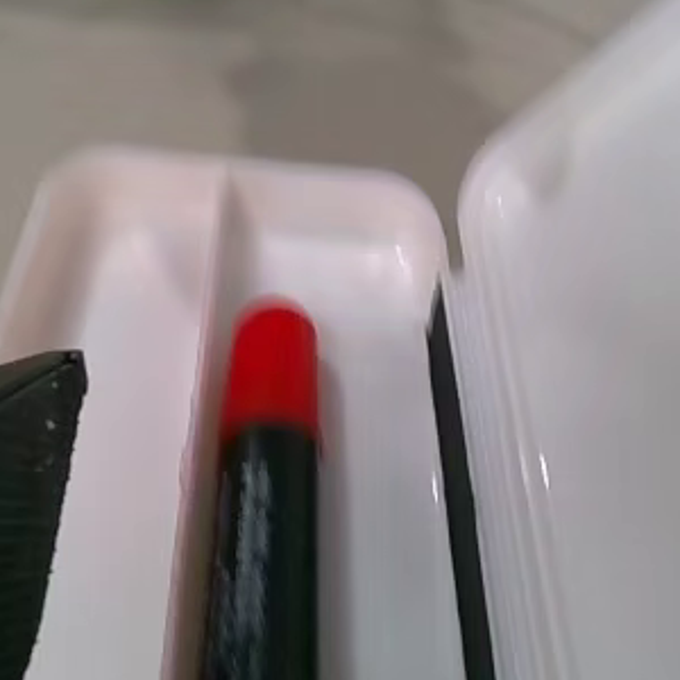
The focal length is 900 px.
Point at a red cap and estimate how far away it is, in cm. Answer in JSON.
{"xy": [273, 388], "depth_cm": 17.1}
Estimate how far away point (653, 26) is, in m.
0.183
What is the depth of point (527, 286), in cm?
18.1
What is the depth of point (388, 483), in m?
0.177
